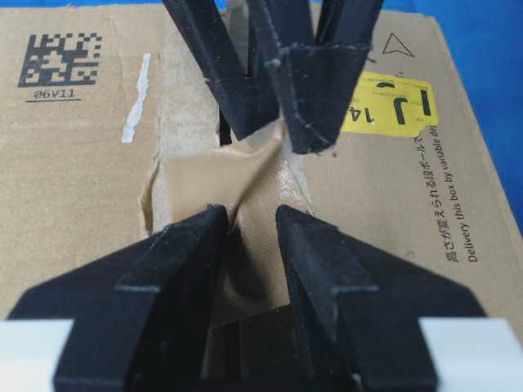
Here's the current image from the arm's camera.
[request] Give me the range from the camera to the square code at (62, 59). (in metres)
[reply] Around 0.216 metres
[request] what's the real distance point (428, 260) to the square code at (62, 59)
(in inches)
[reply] Around 6.4 inches
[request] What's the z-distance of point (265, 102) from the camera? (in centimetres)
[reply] Around 16.7 centimetres
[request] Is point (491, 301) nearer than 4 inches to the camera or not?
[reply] No
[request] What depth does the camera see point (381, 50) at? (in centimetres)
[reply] Around 22.5 centimetres
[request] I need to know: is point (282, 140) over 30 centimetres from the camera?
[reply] No
